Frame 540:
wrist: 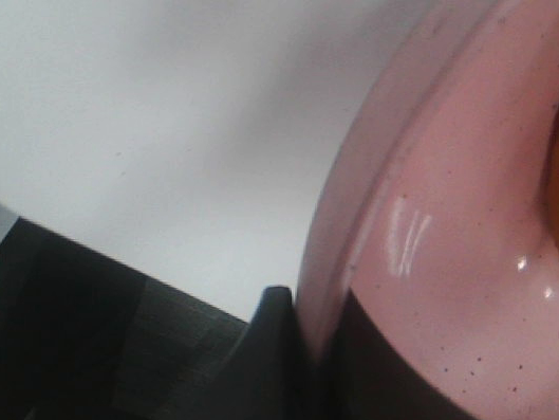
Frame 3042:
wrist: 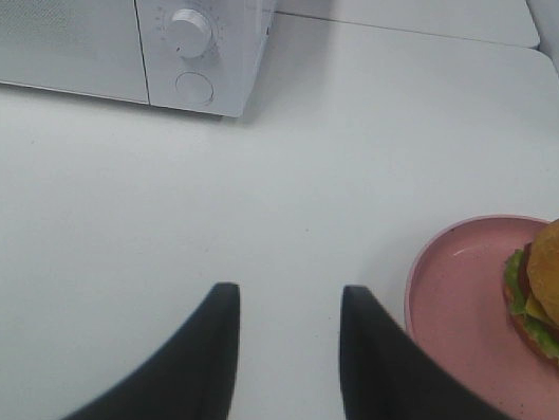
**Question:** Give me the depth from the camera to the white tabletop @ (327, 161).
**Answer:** 498 mm

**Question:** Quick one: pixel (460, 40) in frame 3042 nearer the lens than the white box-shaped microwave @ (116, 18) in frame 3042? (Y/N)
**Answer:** N

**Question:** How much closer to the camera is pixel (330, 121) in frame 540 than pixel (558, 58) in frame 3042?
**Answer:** 395 mm

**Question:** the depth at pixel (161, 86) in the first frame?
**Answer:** 204 mm

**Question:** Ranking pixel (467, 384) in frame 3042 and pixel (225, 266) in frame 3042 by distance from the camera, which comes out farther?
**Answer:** Pixel (225, 266) in frame 3042

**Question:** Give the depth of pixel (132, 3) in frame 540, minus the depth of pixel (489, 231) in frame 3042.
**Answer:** -236 mm

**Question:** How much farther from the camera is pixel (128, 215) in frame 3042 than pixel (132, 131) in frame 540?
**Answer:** 236 mm

